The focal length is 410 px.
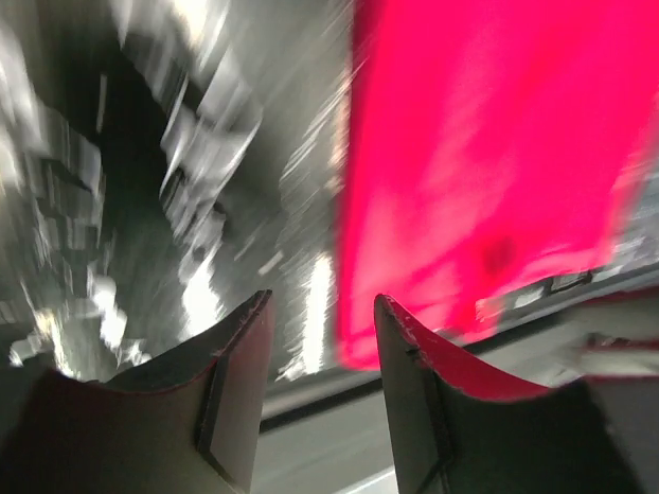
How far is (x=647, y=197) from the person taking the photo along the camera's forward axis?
309 mm

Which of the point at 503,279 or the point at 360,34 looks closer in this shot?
the point at 360,34

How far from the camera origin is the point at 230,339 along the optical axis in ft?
0.314

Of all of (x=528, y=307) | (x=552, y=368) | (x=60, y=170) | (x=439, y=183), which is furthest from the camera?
(x=552, y=368)

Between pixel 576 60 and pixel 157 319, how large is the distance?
21.7 centimetres

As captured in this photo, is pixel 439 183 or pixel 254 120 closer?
pixel 254 120

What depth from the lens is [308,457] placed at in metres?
0.279

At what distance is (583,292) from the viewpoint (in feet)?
1.144

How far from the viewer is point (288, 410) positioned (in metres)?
0.241

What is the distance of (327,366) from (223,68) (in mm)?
167

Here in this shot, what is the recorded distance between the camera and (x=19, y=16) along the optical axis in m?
0.096

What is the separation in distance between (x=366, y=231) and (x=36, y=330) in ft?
0.424

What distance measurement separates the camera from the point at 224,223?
152mm

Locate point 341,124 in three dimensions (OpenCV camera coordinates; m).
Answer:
(0.004, -0.045, 0.152)

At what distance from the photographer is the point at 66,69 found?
10.5 cm

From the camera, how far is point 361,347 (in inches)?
8.54

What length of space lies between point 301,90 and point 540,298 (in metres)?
0.264

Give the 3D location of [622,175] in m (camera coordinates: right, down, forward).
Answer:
(0.194, -0.047, 0.270)

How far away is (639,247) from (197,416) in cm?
40.9

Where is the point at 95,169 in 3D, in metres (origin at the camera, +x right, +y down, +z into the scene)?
(-0.069, -0.023, 0.121)

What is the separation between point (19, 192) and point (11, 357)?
0.064m

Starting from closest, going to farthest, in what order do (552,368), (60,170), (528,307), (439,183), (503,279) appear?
(60,170) → (439,183) → (503,279) → (528,307) → (552,368)

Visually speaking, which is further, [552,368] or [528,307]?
[552,368]
